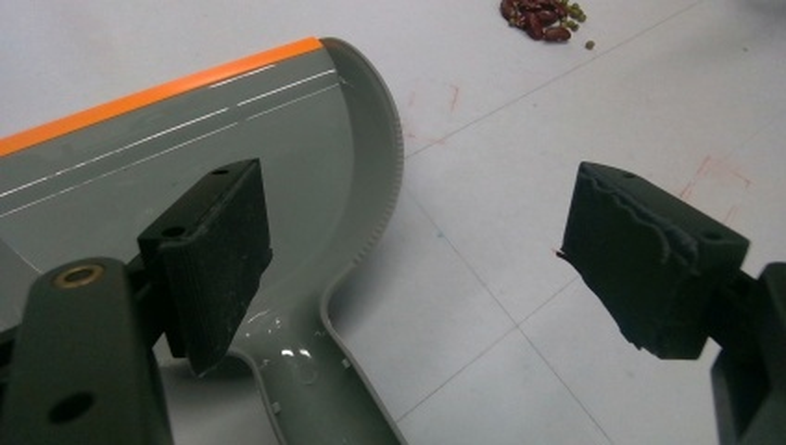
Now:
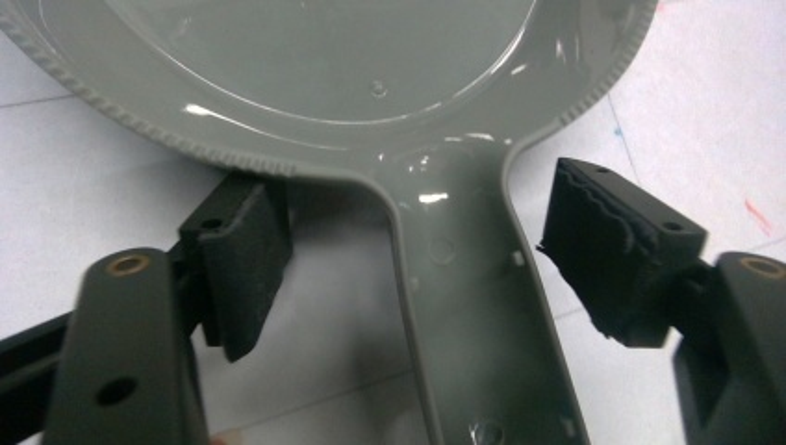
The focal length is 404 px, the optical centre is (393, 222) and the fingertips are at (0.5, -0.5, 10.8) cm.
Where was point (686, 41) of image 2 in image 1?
[469, 156]
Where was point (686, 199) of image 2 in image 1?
[508, 263]
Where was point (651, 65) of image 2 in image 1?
[449, 182]
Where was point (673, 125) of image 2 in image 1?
[479, 215]
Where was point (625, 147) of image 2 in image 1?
[449, 244]
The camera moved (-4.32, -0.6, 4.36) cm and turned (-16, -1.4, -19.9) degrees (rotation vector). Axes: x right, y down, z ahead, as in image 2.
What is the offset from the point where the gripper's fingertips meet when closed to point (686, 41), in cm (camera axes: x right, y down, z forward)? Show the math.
Same point in image 1: (469, 156)
Lens distortion: small
Corrected for the turn = (469, 156) rotated by (16, 1.4, 19.9) degrees = (526, 69)
Shift in x = 526 - 686 = -160 px
Pixels from centre = 526 - 393 = 133 px
Depth = (focal length * move right - pixels from centre * move ahead) / shift = (404 * (-4.32) - 133 * 4.36) / (-160) = (-1745.28 - 579.88) / (-160) = -2325.16 / (-160) = 14.5 cm
Right of the camera = (x - centre x) * depth / focal length = (686 - 393) * 14.5 / 404 = 10.5 cm
Down from the camera = (y - centre y) * depth / focal length = (41 - 222) * 14.5 / 404 = -6.5 cm
From the fingertips = (right, down, depth) - fingertips = (10.5, -6.5, 14.5) - (0.5, -0.5, 10.8) = (10.0, -6.0, 3.7) cm
Is that point where the fingertips would close? no
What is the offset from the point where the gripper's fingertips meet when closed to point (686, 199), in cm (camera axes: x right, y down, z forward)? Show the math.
Same point in image 1: (508, 263)
Lens distortion: small
Corrected for the turn = (508, 263) rotated by (16, 1.4, 19.9) degrees = (517, 190)
Shift in x = 517 - 686 = -169 px
Pixels from centre = 517 - 393 = 124 px
Depth = (focal length * move right - pixels from centre * move ahead) / shift = (404 * (-4.32) - 124 * 4.36) / (-169) = (-1745.28 - 540.64) / (-169) = -2285.92 / (-169) = 13.5 cm
Right of the camera = (x - centre x) * depth / focal length = (686 - 393) * 13.5 / 404 = 9.8 cm
Down from the camera = (y - centre y) * depth / focal length = (199 - 222) * 13.5 / 404 = -0.8 cm
From the fingertips = (right, down, depth) - fingertips = (9.8, -0.8, 13.5) - (0.5, -0.5, 10.8) = (9.3, -0.3, 2.7) cm
Is that point where the fingertips would close? no
